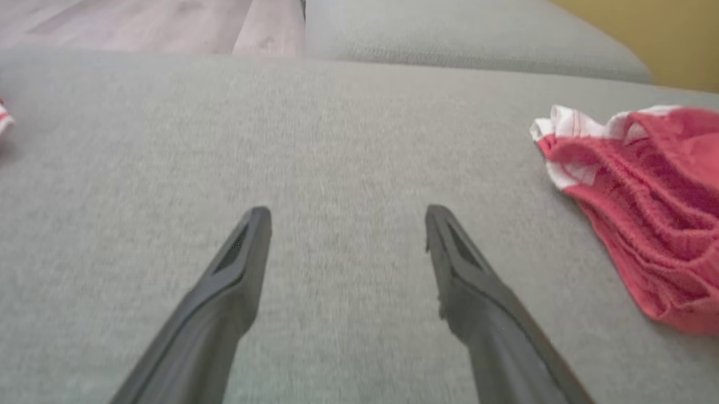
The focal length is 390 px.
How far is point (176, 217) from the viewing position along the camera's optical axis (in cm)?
18.0

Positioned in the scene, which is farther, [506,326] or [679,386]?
[679,386]

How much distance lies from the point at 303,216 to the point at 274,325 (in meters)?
0.06

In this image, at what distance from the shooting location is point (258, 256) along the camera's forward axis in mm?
91

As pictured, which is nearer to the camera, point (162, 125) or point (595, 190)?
point (595, 190)

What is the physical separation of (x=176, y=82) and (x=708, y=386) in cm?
34.7

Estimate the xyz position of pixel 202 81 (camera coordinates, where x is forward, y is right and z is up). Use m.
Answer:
(0.294, -0.121, 0.093)

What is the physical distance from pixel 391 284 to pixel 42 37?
166.6 cm

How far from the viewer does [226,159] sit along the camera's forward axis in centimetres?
21.5

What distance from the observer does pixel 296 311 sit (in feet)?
0.50

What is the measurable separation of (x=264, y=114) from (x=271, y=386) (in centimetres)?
17.9

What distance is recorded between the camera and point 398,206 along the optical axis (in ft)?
0.67

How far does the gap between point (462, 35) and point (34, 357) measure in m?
0.61

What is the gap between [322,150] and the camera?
0.762 feet

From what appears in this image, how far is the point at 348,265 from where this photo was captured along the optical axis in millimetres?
171

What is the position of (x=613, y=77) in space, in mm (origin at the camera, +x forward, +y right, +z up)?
(618, 404, 199)

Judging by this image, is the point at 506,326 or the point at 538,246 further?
the point at 538,246

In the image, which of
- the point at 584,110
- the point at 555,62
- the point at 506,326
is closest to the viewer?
the point at 506,326

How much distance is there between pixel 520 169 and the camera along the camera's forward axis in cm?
24.0

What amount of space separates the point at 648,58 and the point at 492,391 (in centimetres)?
87.9

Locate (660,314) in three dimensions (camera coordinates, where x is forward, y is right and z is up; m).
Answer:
(0.167, 0.127, -0.047)

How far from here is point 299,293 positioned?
15.8 cm

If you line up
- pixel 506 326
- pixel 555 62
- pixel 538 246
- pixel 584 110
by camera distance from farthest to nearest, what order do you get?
pixel 555 62 > pixel 584 110 > pixel 538 246 > pixel 506 326
